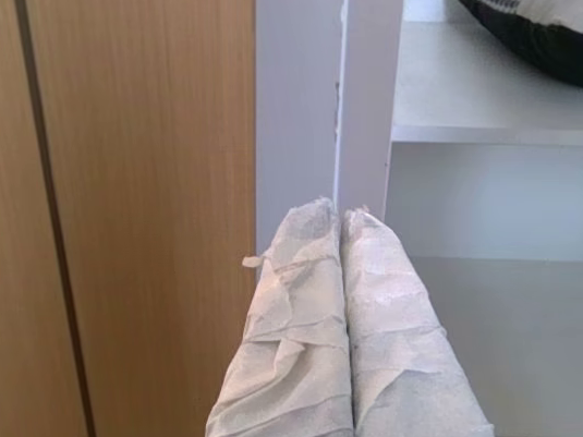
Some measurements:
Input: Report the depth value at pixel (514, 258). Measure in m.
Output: 1.316
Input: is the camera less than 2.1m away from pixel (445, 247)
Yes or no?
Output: Yes.
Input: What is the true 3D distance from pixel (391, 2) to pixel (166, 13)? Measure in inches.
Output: 8.6
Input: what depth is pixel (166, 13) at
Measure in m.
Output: 0.577
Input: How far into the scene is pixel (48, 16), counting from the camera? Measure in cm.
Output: 58.1
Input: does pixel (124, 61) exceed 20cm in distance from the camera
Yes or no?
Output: Yes.
